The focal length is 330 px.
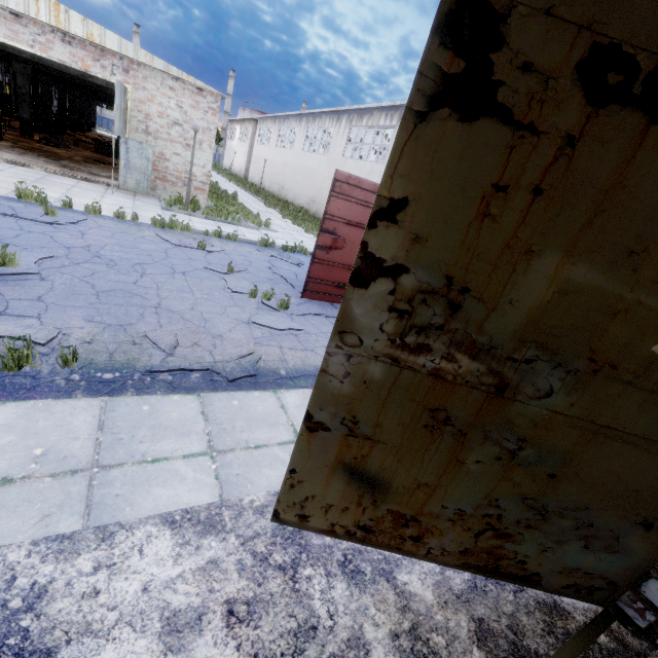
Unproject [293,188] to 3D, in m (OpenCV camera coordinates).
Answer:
(-3.42, -13.52, 31.70)

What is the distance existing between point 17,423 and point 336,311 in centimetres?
625

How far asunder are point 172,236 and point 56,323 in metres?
6.36

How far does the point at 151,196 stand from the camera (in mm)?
15266

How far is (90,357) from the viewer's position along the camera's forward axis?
4164 mm

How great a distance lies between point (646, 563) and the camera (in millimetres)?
2414

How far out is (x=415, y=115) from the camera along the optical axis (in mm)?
1438

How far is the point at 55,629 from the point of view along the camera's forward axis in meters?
1.84

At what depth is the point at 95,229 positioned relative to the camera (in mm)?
8688

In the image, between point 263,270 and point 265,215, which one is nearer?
point 263,270

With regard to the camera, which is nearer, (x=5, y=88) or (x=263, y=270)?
(x=263, y=270)

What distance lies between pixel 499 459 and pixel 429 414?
1.91 feet

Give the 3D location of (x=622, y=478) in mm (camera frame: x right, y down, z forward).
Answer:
(1899, 968, 2129)

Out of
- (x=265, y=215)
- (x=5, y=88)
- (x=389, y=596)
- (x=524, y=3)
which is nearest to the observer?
(x=524, y=3)

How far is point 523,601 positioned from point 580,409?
1.76m

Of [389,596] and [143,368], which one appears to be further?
[143,368]

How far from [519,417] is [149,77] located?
711 inches

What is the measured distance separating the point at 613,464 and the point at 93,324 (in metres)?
6.00

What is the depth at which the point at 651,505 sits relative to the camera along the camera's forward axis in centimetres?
220

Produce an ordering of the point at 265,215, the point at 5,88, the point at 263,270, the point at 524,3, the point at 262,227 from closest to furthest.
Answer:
1. the point at 524,3
2. the point at 263,270
3. the point at 262,227
4. the point at 265,215
5. the point at 5,88

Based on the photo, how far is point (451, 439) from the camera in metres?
2.09

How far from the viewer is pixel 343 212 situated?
7.70m

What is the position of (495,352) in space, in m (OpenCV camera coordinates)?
(0.93, 0.13, 1.84)
